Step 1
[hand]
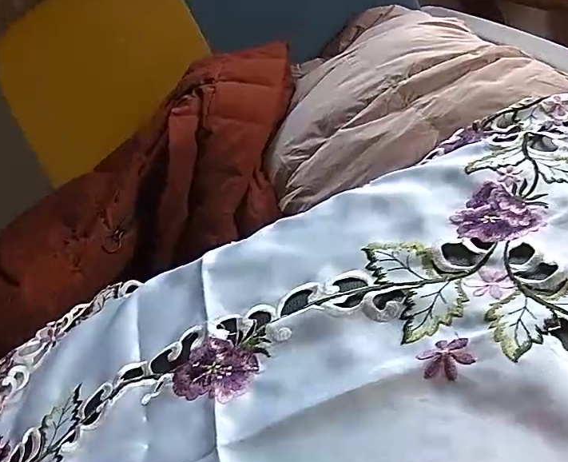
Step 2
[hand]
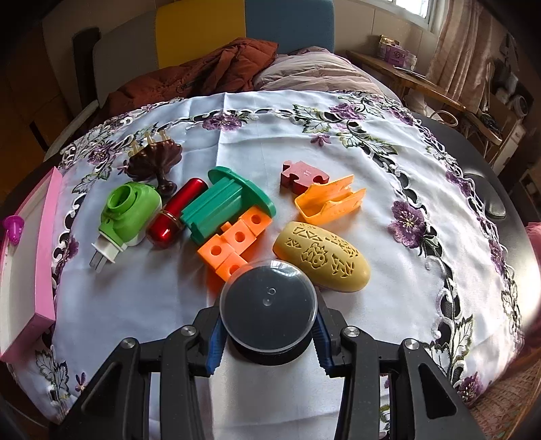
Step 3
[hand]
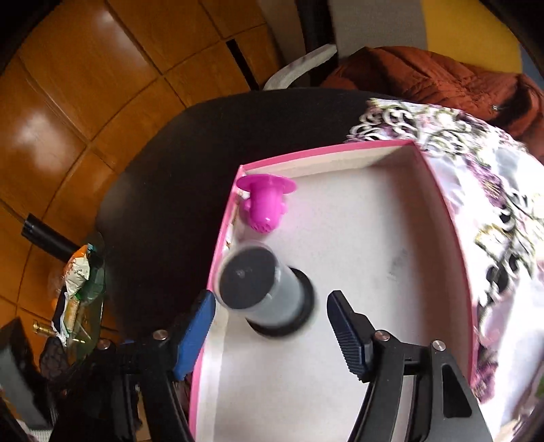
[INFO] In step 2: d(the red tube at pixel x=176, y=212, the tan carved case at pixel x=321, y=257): 12 centimetres
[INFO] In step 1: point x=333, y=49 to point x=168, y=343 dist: 64 centimetres
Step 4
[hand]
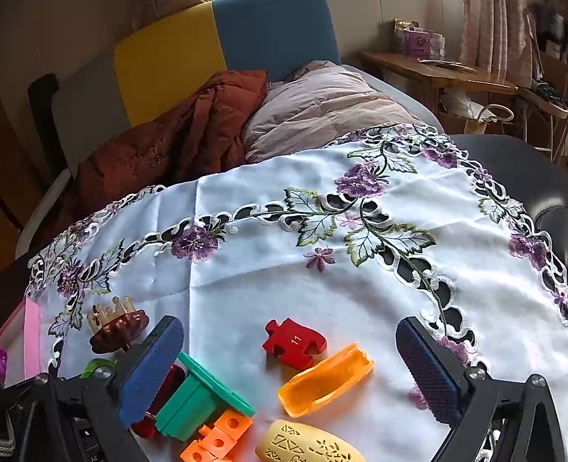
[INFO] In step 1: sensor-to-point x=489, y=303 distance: 25 centimetres
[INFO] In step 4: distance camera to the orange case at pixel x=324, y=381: 16 centimetres
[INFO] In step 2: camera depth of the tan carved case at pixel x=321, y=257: 14 centimetres
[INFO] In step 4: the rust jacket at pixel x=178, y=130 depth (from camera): 56 centimetres
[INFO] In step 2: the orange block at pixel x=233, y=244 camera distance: 15 centimetres
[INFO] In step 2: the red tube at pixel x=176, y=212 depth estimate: 16 centimetres
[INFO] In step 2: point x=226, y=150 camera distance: 23 centimetres
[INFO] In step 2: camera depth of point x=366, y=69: 65 centimetres
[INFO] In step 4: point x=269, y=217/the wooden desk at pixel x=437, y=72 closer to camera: point x=269, y=217
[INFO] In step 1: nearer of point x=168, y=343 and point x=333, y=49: point x=168, y=343
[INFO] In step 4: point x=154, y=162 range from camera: 54 centimetres
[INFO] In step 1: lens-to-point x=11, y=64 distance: 82 centimetres
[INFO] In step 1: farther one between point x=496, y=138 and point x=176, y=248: point x=176, y=248
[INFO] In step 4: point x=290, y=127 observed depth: 47 centimetres
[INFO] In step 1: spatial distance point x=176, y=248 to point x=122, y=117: 37 centimetres
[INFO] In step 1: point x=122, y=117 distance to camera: 85 centimetres
